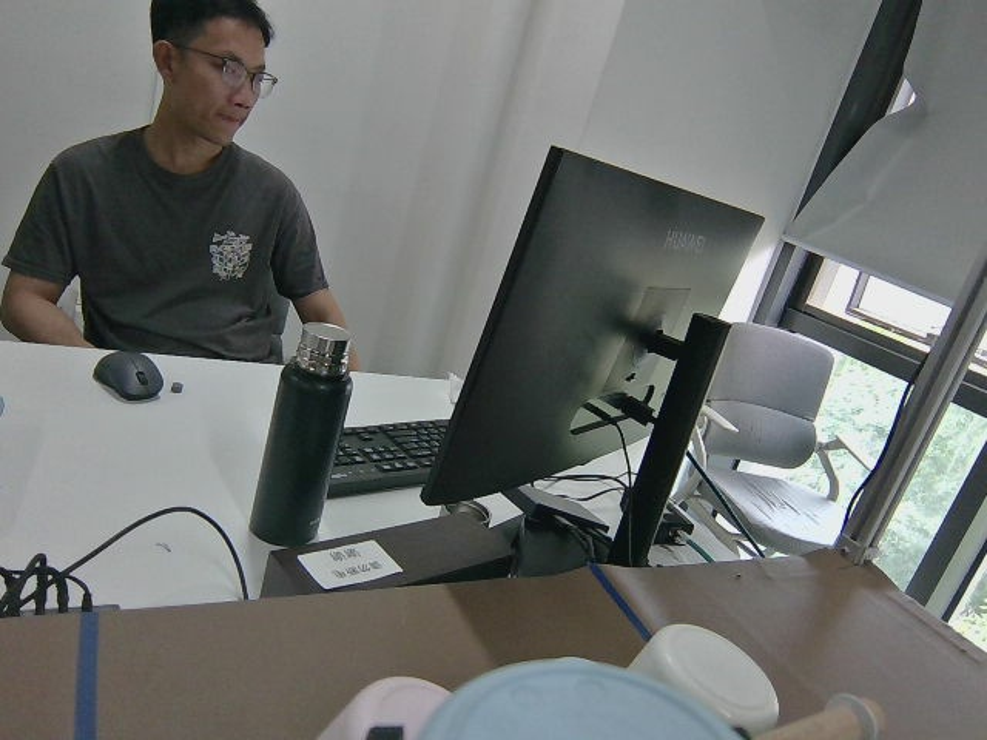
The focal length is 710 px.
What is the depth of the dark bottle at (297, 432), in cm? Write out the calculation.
True span ~ 6.5 cm
Opposite edges: (270, 426), (336, 442)
Span in pixels = sqrt((336 - 270)**2 + (442 - 426)**2) = 68 px
Distance from the camera = focal length * true span / span in pixels = 710 * 6.5 / 68 = 67.9 cm
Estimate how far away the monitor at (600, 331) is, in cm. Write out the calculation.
True span ~ 31.2 cm
Opposite edges: (547, 476), (657, 181)
Span in pixels = sqrt((657 - 547)**2 + (476 - 181)**2) = 315 px
Distance from the camera = focal length * true span / span in pixels = 710 * 31.2 / 315 = 70.3 cm
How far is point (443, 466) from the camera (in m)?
0.600
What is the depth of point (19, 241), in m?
1.255
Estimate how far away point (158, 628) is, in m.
0.447
